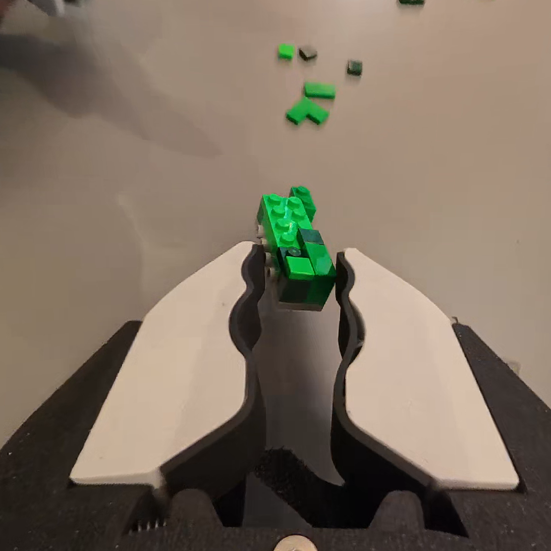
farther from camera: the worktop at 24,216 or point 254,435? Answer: Probably the worktop at 24,216.
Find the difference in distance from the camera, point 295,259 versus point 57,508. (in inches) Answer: I'd say 2.6 in.
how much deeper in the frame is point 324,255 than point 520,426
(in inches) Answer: 2.5 in behind.
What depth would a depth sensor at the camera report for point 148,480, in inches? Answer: 2.5 in from the camera.
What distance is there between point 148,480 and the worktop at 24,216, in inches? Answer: Somewhere around 5.8 in.
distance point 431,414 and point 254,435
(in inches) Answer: Just about 1.3 in.
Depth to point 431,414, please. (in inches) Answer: Looks like 2.8 in.
